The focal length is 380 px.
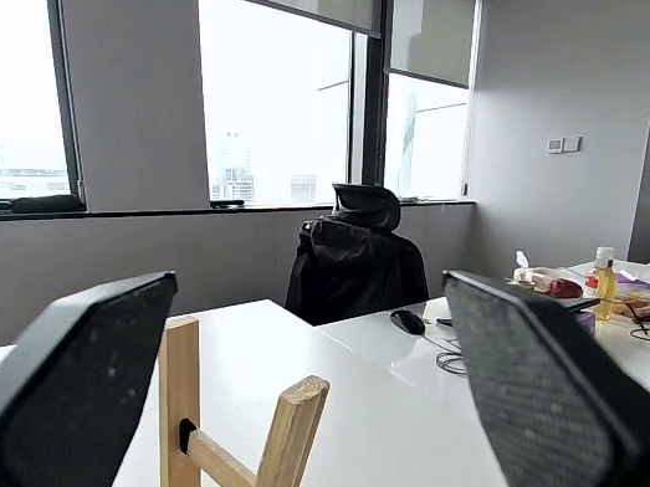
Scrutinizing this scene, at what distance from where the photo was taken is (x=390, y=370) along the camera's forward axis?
2.420 feet

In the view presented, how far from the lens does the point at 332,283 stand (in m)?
1.22

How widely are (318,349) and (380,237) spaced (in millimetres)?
408

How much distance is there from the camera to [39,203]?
1344 millimetres

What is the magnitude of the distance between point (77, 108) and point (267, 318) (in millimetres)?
1060

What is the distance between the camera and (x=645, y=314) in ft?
3.41

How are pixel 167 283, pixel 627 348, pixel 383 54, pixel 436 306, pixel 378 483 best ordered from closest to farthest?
1. pixel 167 283
2. pixel 378 483
3. pixel 627 348
4. pixel 436 306
5. pixel 383 54

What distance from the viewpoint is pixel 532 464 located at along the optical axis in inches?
2.64

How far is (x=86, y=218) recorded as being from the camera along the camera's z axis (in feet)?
4.52

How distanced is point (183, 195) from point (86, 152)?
0.36 metres

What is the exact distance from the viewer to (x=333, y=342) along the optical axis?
856 mm

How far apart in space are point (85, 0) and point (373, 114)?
1404 millimetres

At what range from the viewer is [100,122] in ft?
4.57

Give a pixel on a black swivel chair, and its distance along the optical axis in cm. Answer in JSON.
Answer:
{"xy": [356, 257], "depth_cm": 109.0}

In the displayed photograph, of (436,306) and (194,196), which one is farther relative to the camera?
(194,196)

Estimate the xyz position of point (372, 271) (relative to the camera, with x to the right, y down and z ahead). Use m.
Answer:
(0.136, 0.083, 1.094)

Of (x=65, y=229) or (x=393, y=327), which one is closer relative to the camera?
(x=393, y=327)

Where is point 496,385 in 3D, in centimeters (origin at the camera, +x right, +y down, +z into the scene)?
(3.6, 3.0, 7.8)
